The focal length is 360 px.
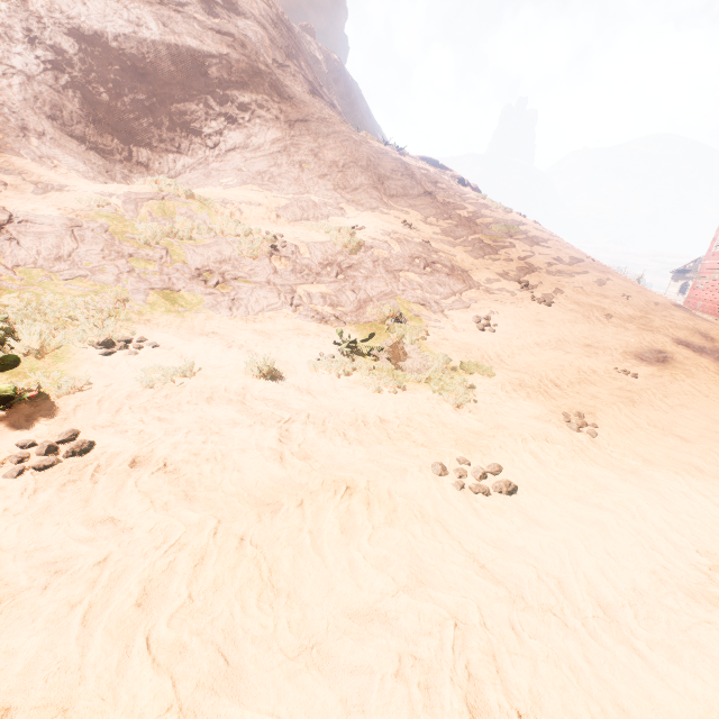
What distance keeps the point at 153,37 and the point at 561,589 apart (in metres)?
20.1

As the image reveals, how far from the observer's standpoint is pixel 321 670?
1.99 metres

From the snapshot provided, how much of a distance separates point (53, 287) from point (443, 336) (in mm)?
7882

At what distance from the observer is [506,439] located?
4863 millimetres

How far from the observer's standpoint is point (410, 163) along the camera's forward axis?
1752 cm

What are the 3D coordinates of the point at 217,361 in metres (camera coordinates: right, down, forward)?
(-2.28, 0.03, 5.76)

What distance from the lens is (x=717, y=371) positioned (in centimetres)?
834

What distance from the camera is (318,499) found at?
3234mm

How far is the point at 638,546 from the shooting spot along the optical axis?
329 cm

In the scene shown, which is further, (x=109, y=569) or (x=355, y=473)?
(x=355, y=473)

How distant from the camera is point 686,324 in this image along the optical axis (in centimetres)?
1073

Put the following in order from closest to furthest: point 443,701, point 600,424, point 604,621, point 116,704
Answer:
point 116,704
point 443,701
point 604,621
point 600,424

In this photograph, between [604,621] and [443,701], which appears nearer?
[443,701]

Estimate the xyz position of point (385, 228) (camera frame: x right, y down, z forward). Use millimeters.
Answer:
(861, -4266, 11719)

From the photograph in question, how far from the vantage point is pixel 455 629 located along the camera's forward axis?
229 centimetres

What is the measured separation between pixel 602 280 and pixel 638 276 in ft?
195

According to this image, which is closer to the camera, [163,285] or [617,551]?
[617,551]

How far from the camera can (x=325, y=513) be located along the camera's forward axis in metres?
3.07

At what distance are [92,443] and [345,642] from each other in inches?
114

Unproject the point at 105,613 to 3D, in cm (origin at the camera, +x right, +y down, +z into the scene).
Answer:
(-146, 146, 207)

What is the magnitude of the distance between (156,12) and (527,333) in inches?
740

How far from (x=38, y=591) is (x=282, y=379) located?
365 centimetres

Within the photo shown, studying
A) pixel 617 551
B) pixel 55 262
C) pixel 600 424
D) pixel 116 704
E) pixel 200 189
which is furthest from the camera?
pixel 200 189
